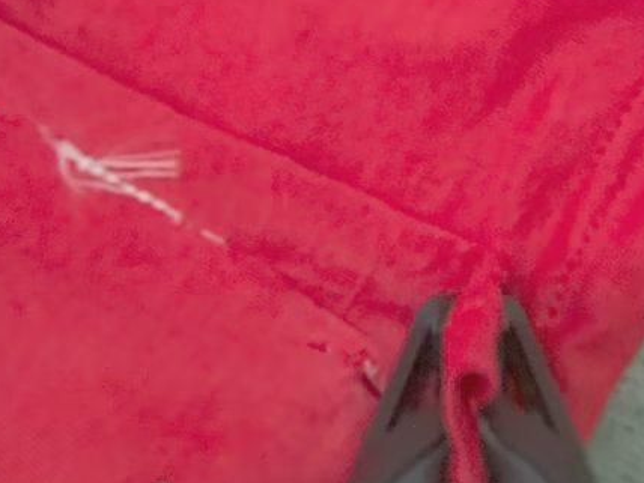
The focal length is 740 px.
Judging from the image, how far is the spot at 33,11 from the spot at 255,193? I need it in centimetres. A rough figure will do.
5 cm.
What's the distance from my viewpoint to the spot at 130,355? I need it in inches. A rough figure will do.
4 in.
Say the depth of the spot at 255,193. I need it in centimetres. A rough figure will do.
11 cm.
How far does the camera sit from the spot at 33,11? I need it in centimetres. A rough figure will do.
12 cm.
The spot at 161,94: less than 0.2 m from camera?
Yes.
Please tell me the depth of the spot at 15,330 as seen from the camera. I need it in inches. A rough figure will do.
4 in.
